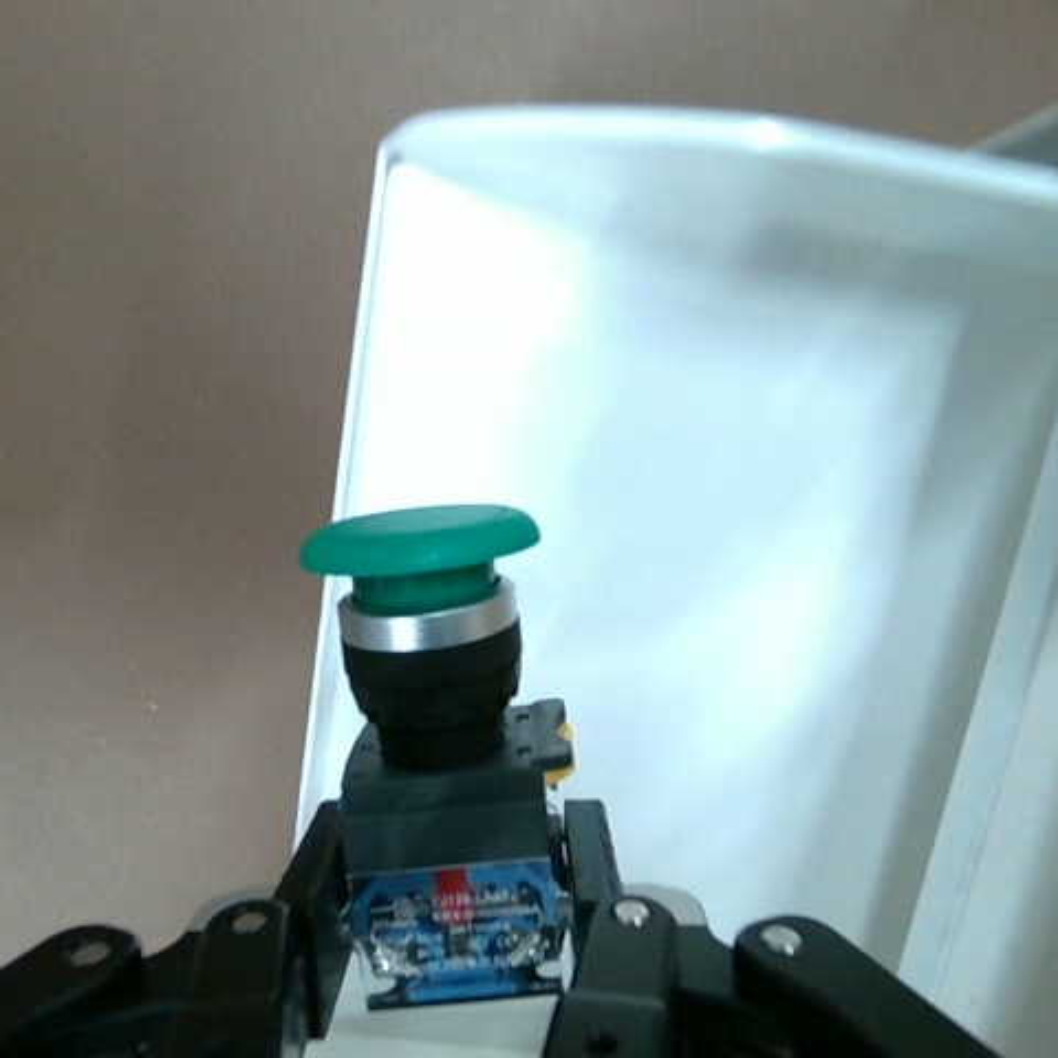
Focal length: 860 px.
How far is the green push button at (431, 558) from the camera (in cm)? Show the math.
Physical span: about 3.5 cm
Opposite edges: (320, 574), (534, 544)
Span in pixels = sqrt((534 - 320)^2 + (574 - 544)^2) = 216 px
Depth = focal length * physical span / span in pixels = 860 * 3.5 / 216 = 13.9 cm
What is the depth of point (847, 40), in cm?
28.4
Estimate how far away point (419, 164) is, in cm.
27.1
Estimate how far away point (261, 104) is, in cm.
28.5
